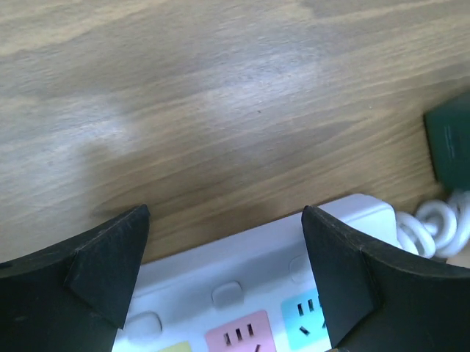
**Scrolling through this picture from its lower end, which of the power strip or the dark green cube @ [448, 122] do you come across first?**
The power strip.

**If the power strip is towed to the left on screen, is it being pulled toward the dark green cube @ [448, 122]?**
No.

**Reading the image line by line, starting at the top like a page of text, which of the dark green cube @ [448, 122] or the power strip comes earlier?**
The dark green cube.

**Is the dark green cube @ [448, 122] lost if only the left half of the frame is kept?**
Yes.

